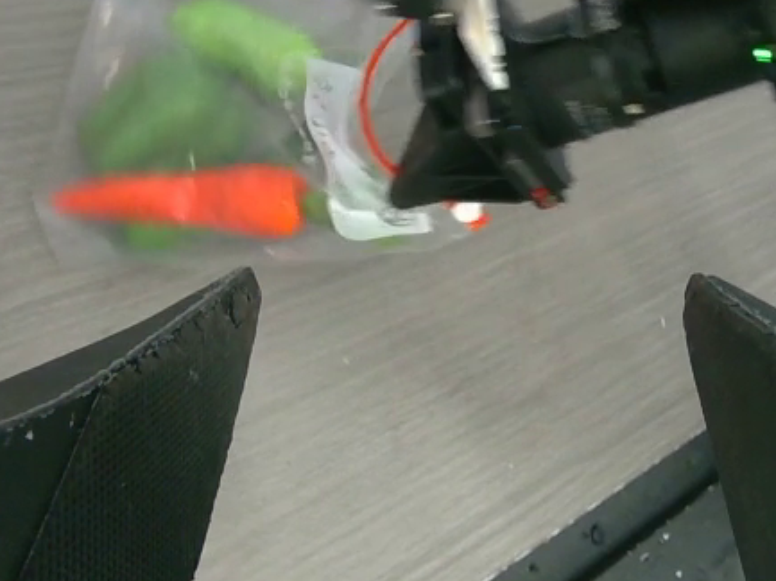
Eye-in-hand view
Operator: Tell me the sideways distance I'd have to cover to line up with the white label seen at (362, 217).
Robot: left: 6.9 cm
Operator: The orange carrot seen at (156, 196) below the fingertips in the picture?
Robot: no
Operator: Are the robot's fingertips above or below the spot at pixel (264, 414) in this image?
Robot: above
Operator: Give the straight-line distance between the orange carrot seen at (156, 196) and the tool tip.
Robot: 34.9 cm
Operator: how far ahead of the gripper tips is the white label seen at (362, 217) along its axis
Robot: 16.1 cm
